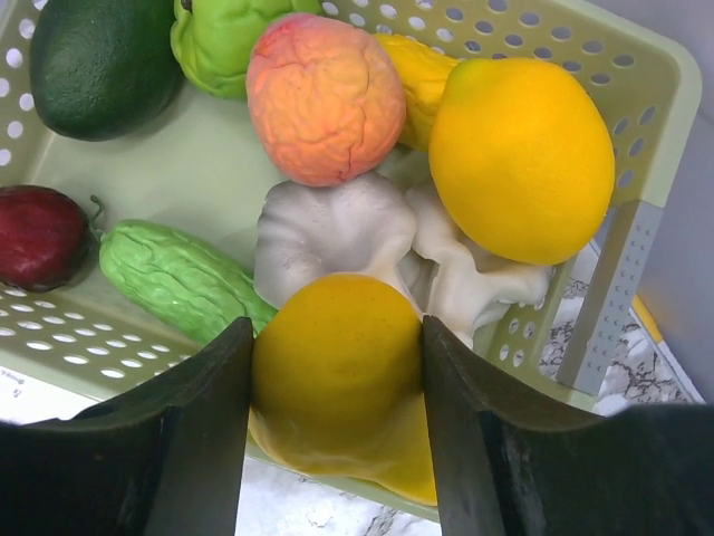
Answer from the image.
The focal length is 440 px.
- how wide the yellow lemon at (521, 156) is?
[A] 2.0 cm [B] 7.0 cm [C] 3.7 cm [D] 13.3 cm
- B
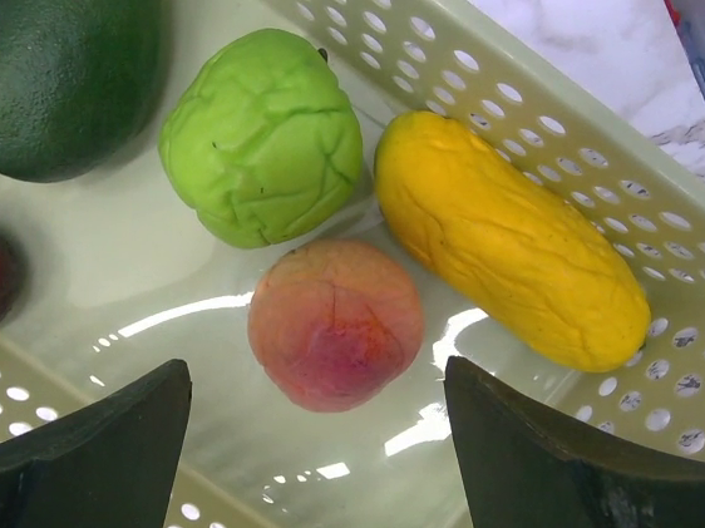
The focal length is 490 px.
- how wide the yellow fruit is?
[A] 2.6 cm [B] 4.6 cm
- B
